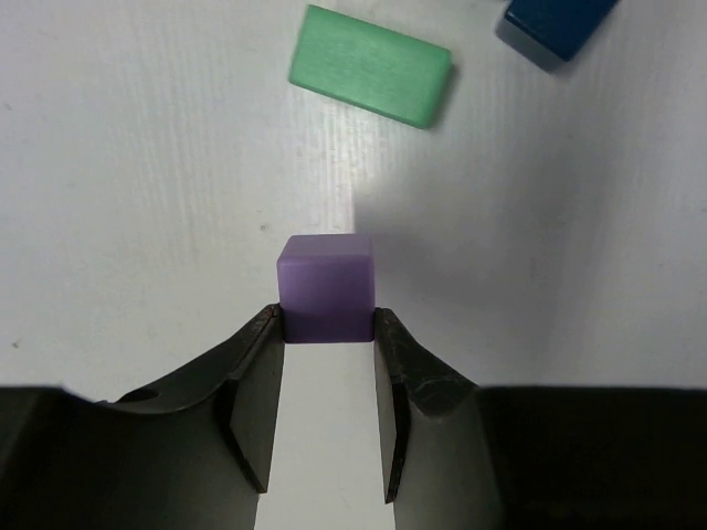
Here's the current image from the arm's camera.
(1) What's the depth of the purple block in this frame?
a) 25 centimeters
b) 48 centimeters
c) 13 centimeters
Solution: c)
(2) Quick check: width of the purple block?
Solution: 3 centimeters
(3) Guess the length of the green bar.
a) 4 centimeters
b) 13 centimeters
c) 9 centimeters
d) 6 centimeters
Solution: d)
(4) The purple block near (325, 271) and the green bar near (355, 61): distance?
a) 4 centimeters
b) 9 centimeters
Solution: b)
(5) the green bar broader than 4 centimeters
a) Yes
b) No
Solution: b)
